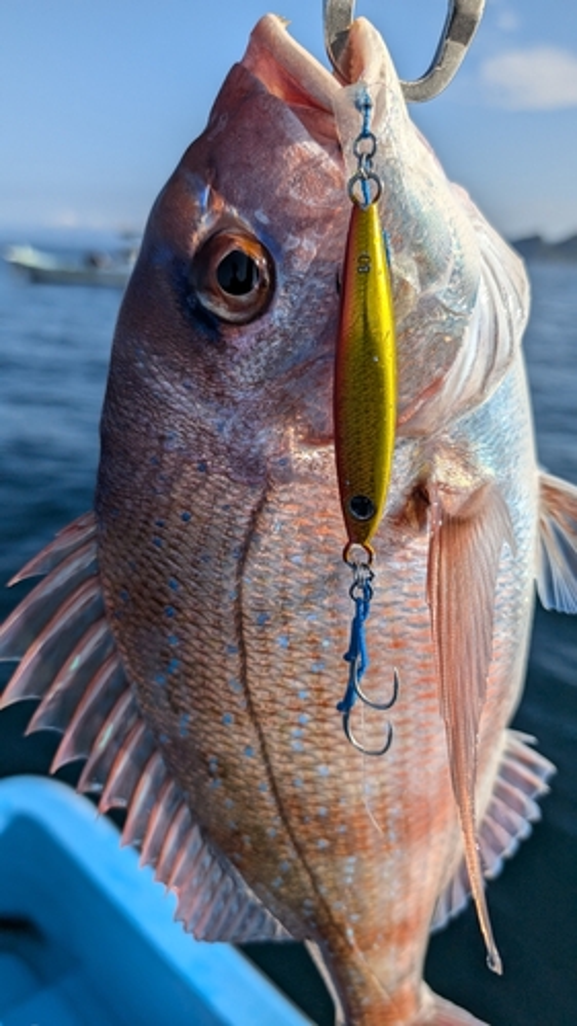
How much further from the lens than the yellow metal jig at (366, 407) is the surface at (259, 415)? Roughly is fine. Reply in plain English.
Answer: The surface at (259, 415) is farther by 5 cm.
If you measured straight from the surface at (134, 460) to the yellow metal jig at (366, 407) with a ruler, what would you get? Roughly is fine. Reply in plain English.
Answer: I'd say 10 cm.
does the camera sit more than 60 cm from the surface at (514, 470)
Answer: No
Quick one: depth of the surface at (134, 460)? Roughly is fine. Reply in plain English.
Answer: Somewhere near 34 cm.
